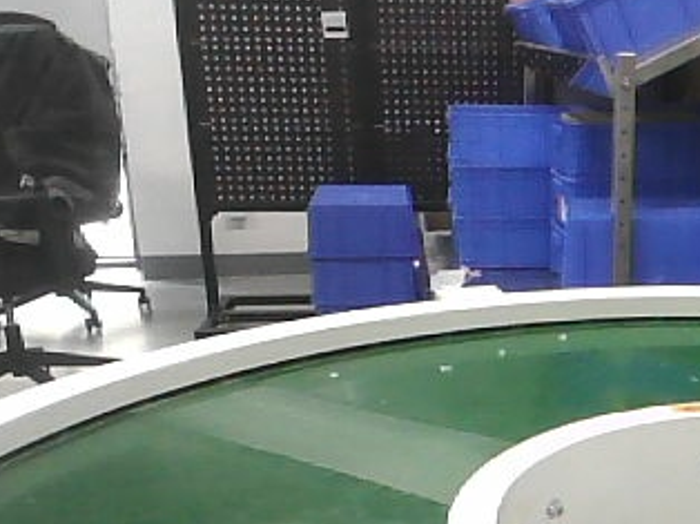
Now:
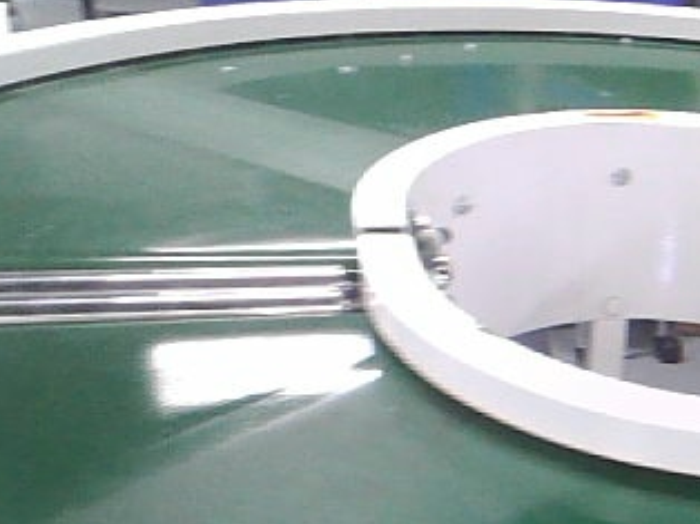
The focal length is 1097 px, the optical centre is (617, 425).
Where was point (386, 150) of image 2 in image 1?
[482, 459]
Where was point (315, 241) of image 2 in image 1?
out of view
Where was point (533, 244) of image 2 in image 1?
out of view
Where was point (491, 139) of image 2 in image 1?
[583, 441]
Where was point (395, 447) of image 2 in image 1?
out of view
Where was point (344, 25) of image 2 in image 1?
[442, 325]
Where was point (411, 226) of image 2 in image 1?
out of view
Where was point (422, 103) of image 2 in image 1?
[515, 400]
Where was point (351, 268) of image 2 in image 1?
out of view
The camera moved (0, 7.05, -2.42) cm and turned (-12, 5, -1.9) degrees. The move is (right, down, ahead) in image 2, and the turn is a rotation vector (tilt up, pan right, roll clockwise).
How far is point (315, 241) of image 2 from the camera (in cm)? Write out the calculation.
In image 1: out of view, so can't triangulate
Estimated depth ≈ 93.5 cm
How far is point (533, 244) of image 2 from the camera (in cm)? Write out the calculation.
In image 1: out of view, so can't triangulate
Estimated depth ≈ 117.5 cm
